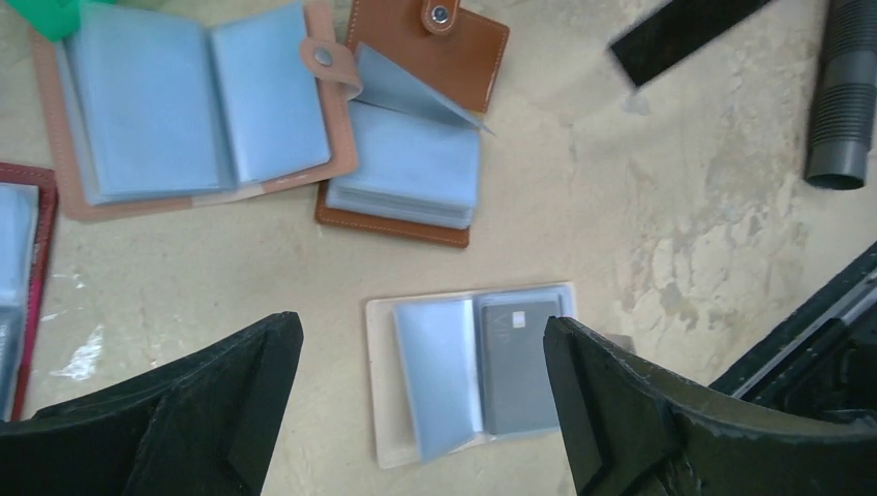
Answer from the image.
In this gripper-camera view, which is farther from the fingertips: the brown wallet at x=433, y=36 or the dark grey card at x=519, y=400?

The brown wallet

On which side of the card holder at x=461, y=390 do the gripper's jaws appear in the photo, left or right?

Left

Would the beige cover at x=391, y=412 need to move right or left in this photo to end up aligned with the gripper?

Right

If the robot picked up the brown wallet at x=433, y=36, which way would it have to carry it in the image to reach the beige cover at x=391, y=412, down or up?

Down

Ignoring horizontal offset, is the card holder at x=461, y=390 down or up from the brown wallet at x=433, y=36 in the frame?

Down

